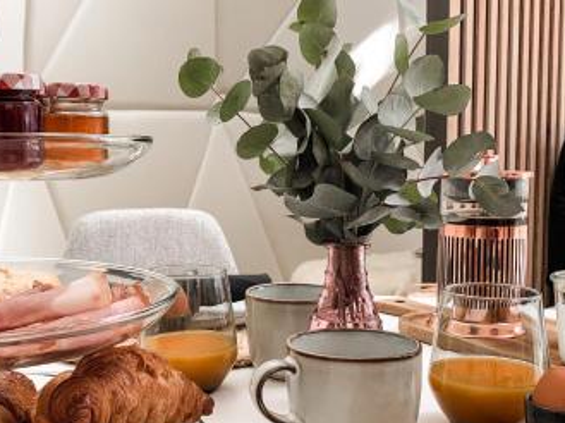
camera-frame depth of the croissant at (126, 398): 0.832 meters
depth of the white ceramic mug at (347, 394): 0.892 meters
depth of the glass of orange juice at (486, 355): 0.976 meters
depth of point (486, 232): 1.346 meters
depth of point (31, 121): 0.901 meters
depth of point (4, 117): 0.885 meters
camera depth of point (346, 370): 0.890 meters
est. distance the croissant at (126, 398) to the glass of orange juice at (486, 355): 0.299 meters
